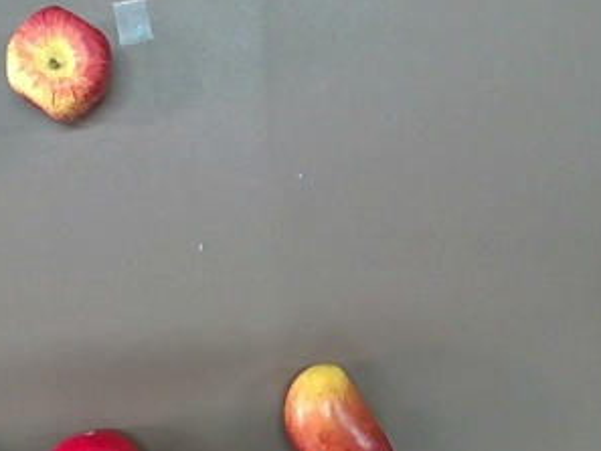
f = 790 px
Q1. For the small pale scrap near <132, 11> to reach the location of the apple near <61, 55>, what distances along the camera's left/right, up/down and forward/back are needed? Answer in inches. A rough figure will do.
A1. 2in left, 2in down, 2in back.

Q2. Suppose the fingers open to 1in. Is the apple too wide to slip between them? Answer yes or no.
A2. Yes.

